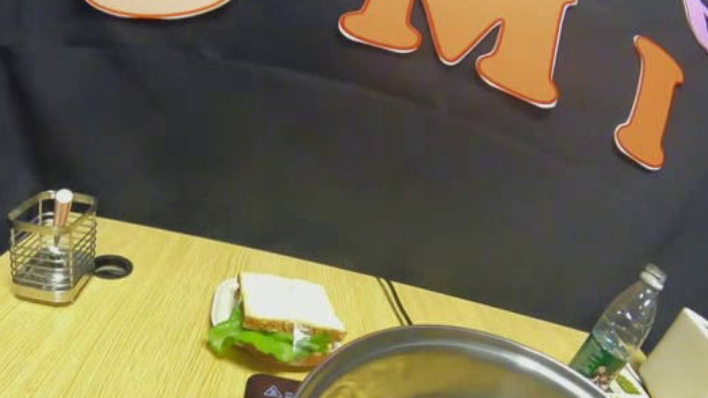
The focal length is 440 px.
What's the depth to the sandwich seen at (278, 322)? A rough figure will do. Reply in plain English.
Approximately 15 inches.

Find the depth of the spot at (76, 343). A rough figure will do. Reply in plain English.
I'd estimate 12 inches.

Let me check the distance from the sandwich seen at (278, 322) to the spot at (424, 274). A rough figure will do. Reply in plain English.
That's roughly 16 inches.

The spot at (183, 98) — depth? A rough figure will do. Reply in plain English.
24 inches from the camera.

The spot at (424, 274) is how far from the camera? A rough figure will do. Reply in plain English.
It's roughly 29 inches from the lens.

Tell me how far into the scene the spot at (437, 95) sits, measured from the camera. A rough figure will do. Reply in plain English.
Roughly 25 inches from the viewpoint.

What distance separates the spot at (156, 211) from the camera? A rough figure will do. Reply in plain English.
Looks like 26 inches.

